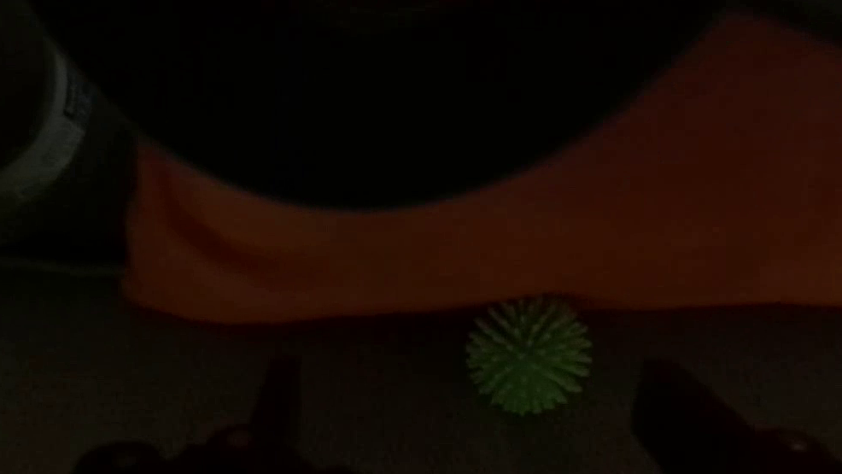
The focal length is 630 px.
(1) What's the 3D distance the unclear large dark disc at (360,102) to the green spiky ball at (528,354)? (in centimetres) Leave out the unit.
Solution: 12.5
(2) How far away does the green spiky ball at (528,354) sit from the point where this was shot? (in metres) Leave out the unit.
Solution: 0.191
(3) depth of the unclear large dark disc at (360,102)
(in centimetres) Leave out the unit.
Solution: 8.6
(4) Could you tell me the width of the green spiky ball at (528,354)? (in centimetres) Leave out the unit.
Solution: 3.8
